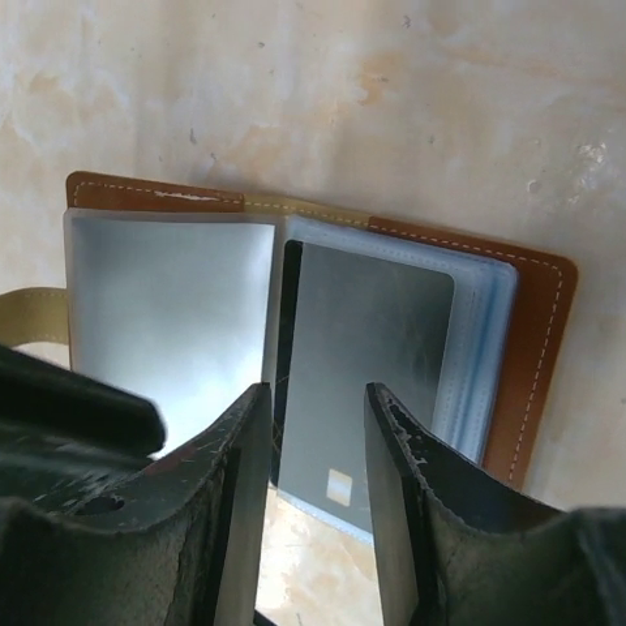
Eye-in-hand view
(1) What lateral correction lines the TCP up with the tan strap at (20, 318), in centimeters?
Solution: 10.5 cm left
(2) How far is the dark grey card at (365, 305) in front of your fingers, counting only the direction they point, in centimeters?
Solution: About 2.4 cm
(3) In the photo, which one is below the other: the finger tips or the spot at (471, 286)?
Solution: The finger tips
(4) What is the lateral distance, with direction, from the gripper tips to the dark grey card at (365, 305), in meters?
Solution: 0.013 m right
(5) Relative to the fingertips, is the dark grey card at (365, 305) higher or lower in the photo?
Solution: Higher
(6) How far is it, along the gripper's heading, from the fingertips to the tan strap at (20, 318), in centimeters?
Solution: About 4.5 cm
